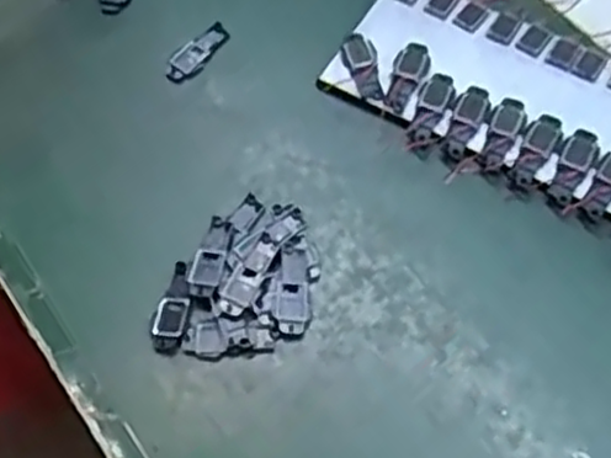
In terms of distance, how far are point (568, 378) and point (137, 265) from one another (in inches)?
7.45

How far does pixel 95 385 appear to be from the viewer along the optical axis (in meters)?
0.36

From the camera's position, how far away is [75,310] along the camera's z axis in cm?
37.5

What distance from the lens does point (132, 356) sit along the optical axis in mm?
365

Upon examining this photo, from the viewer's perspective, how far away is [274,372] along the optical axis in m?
0.36

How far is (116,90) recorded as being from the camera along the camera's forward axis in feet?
1.43

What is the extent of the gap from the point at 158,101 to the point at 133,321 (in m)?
0.12

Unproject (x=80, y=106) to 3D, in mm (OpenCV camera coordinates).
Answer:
(-112, -61, 432)

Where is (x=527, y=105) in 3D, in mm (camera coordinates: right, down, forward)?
(104, -58, 406)

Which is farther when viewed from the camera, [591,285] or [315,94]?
[315,94]

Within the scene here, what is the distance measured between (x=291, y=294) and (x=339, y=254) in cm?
3.0

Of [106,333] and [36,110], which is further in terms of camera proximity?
[36,110]

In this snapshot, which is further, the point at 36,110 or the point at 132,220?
the point at 36,110

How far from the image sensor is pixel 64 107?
1.416 feet

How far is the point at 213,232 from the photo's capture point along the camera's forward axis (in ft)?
1.27

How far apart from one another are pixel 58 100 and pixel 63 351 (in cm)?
13.7

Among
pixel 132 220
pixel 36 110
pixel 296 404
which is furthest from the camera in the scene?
pixel 36 110

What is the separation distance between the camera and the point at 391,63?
0.42 m

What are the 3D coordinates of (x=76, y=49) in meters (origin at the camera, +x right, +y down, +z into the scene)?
(-0.120, -0.094, 0.453)

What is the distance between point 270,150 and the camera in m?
0.41

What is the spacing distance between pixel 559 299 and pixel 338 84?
0.14 metres

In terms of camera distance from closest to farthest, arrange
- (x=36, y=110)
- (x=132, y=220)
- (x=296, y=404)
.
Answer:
(x=296, y=404)
(x=132, y=220)
(x=36, y=110)

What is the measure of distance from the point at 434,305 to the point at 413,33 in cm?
14.4
